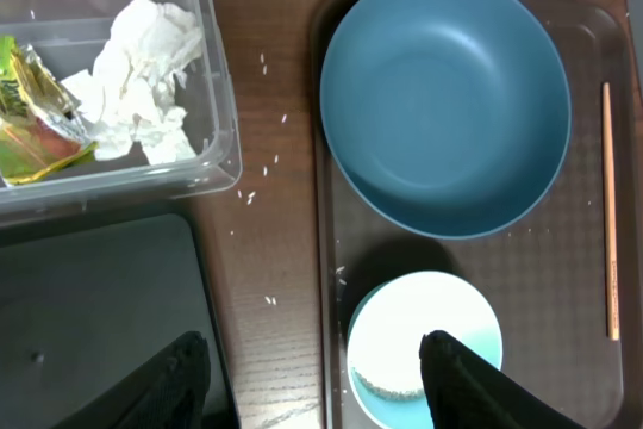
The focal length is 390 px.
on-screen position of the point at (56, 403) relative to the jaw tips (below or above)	below
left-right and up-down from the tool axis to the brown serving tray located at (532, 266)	7.8 inches right, 4.8 inches down
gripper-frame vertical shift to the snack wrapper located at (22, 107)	1.0 inches up
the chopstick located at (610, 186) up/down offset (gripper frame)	2.5 inches down
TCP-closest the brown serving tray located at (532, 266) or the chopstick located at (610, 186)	the brown serving tray
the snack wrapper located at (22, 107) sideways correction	7.4 inches left
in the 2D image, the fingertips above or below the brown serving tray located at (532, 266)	below
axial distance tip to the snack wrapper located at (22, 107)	7.2 inches
